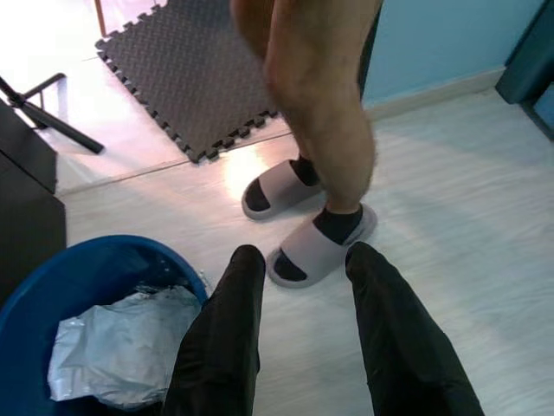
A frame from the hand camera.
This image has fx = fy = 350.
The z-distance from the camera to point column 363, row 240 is 28.1 inches.
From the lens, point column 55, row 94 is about 36.2 inches away.
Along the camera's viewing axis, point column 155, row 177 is 31.4 inches out.
